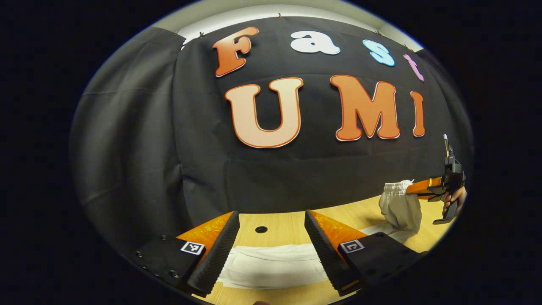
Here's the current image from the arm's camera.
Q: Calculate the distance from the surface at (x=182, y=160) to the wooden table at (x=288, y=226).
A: I get 60.3 cm.
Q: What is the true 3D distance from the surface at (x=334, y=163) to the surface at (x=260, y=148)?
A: They're about 33.1 cm apart.
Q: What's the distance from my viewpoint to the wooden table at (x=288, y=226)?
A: I'd estimate 53.3 cm.
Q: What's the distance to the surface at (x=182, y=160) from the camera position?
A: About 54.2 cm from the camera.
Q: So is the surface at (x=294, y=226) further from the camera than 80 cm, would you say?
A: No
